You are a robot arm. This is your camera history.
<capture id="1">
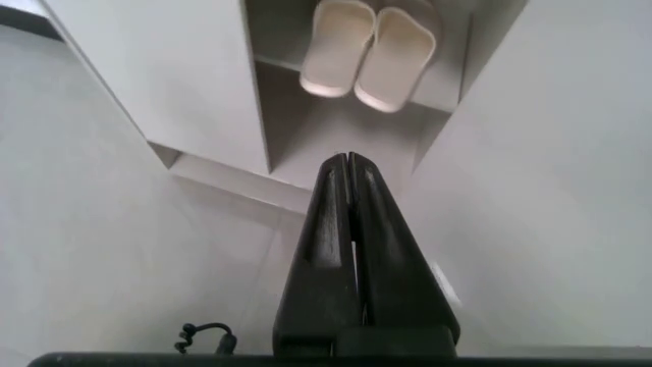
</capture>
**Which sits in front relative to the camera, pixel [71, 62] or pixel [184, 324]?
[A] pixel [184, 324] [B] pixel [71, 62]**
A

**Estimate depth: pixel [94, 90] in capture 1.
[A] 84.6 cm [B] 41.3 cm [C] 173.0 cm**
A

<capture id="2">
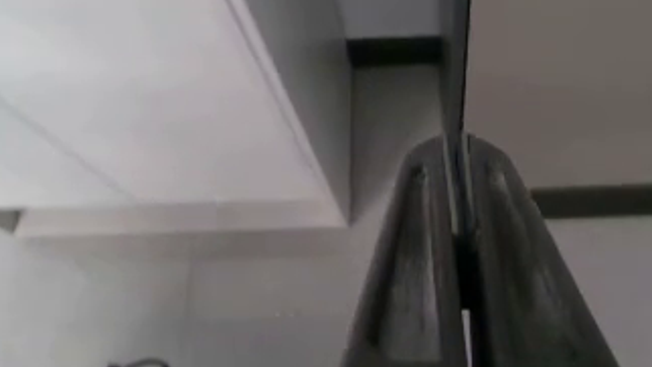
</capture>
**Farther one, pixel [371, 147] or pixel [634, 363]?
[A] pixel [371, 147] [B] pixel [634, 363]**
A

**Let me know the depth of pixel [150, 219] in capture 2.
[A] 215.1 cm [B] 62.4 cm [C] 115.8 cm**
C

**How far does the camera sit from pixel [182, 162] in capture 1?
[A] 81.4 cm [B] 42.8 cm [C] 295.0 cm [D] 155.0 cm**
A

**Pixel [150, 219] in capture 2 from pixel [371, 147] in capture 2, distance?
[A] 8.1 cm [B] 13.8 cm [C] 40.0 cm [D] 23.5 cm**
C

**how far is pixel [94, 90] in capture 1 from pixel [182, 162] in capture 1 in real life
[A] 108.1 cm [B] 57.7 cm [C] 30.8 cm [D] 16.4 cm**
C

